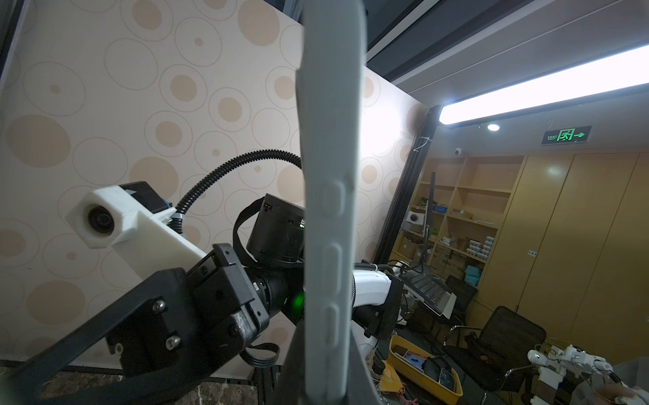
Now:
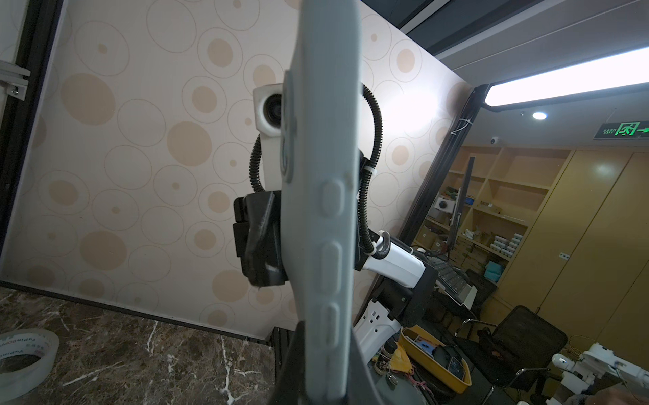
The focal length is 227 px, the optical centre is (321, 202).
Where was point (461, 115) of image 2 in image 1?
[420, 134]
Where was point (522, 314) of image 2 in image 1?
[503, 314]
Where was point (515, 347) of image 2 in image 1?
[501, 348]
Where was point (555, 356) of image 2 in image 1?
[530, 353]
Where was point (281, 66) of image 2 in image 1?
[246, 97]
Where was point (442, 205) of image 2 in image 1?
[413, 218]
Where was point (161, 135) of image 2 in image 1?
[122, 173]
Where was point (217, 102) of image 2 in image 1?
[183, 136]
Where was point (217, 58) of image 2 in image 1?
[180, 93]
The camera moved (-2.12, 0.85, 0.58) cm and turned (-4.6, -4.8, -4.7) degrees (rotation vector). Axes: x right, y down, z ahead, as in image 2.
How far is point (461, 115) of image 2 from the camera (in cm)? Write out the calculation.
Match in image 1: (420, 134)
Lens distortion: small
Corrected for the turn = (420, 134) rotated by (4.6, 4.8, 4.7) degrees = (453, 120)
Disparity in x = 453 - 461 = -8 px, too small to triangulate
Depth ≈ 71.4 cm
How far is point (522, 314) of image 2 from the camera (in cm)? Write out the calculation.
Match in image 1: (503, 314)
Lens distortion: small
Corrected for the turn = (503, 314) rotated by (4.6, 4.8, 4.7) degrees = (519, 315)
Disparity in x = 519 - 522 = -3 px, too small to triangulate
Depth ≈ 222.0 cm
